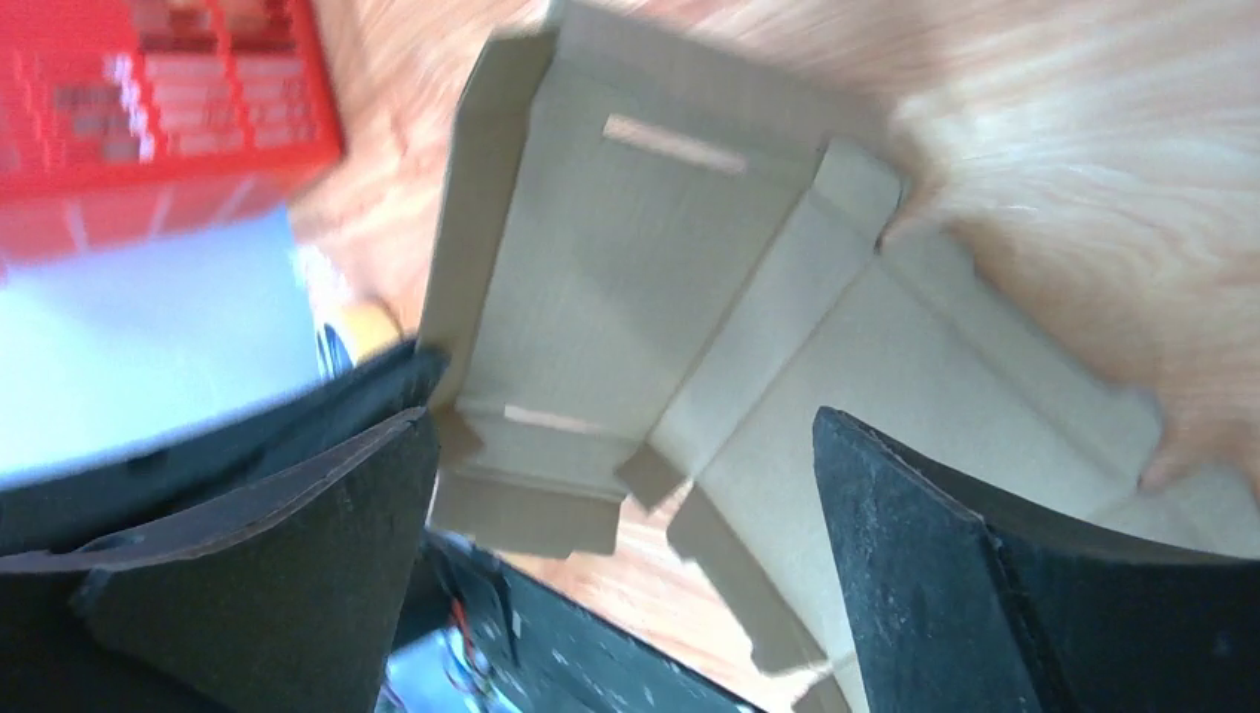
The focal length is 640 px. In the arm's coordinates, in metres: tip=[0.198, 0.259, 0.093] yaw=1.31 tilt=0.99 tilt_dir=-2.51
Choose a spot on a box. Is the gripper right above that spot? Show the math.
Box: pixel (670, 303)
Where the gripper would land: (811, 354)
Error right in the picture ~ -0.041 m
Error up in the picture ~ 0.012 m
Picture right, in the arm's axes = (cos(yaw), sin(yaw)) = (cos(1.31), sin(1.31)) = (0.258, 0.966)
Picture up, in the arm's axes = (-sin(yaw), cos(yaw)) = (-0.966, 0.258)
Move = error right * picture right + error up * picture up = -0.041 * (0.258, 0.966) + 0.012 * (-0.966, 0.258) = (-0.022, -0.037) m
Goal = tip + move = (0.198, 0.259) + (-0.022, -0.037) = (0.176, 0.222) m
Length of the move = sqrt((-0.022)**2 + (-0.037)**2) = 0.043 m
Lined up (within 0.02 m)? 0.043 >= 0.02, so no
